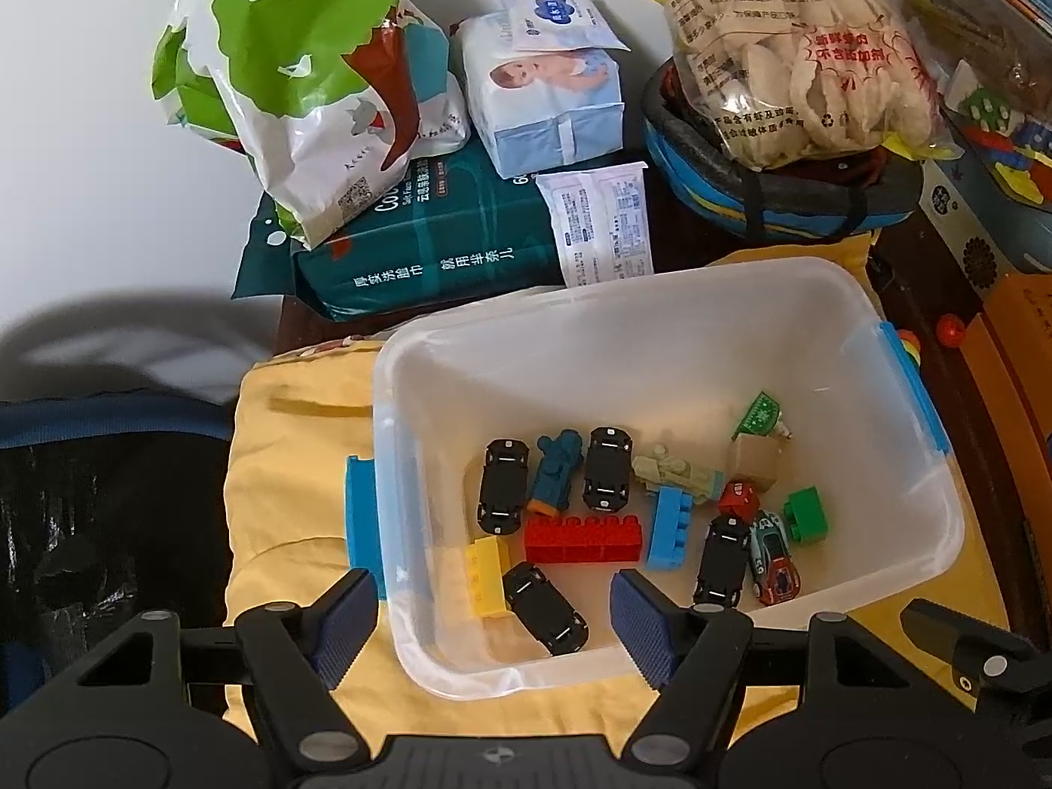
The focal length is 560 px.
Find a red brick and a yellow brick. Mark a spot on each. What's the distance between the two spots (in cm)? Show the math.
Red brick: pixel (585, 539), depth ≈ 34.9 cm
Yellow brick: pixel (486, 574), depth ≈ 35.0 cm
Difference across the image ≈ 6.6 cm
Depth difference = 35.0 - 34.9 = 0.1 cm
Total distance = √(difference across the image² + depth difference²) = √(6.6² + 0.1²) = 6.6 cm
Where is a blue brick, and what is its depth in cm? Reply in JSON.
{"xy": [669, 527], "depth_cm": 34.1}
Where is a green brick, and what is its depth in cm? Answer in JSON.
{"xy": [805, 513], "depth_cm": 32.7}
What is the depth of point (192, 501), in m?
0.68
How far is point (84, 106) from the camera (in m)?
0.39
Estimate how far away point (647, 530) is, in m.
0.36
